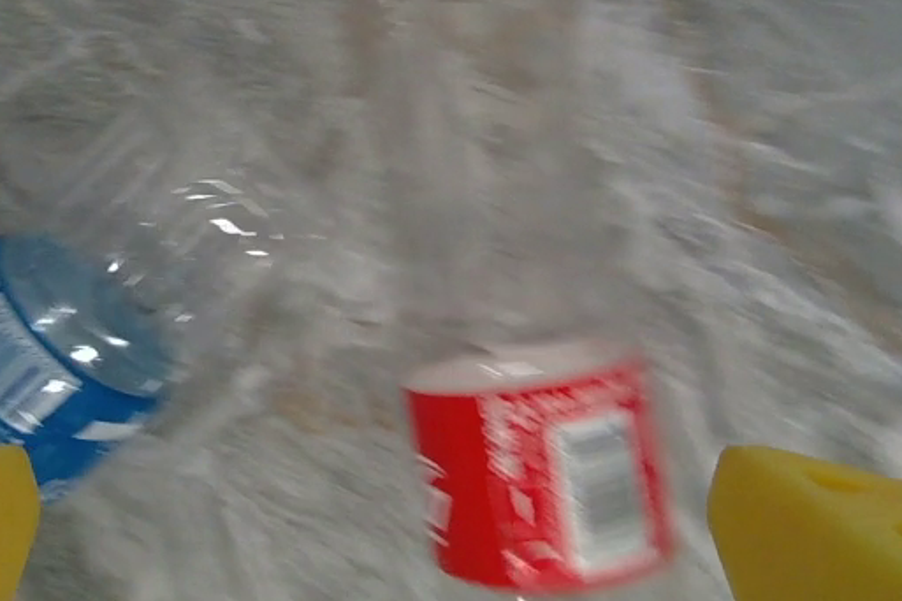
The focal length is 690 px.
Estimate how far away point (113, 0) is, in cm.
23.0
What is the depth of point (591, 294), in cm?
21.4
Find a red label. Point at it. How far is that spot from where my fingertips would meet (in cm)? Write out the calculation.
Where the fingertips would meet: pixel (371, 485), depth ≈ 9.3 cm
Red label: pixel (542, 475), depth ≈ 15.2 cm
Forward = object depth − fingertip depth = 15.2 − 9.3 = 5.9 cm
Right of the fingertips ≈ 3.9 cm
Down from the fingertips ≈ 2.0 cm
Straight-line distance = √(forward² + right² + down²) = √(5.9² + 3.9² + 2.0²) = 7.3 cm
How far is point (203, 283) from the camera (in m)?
0.223
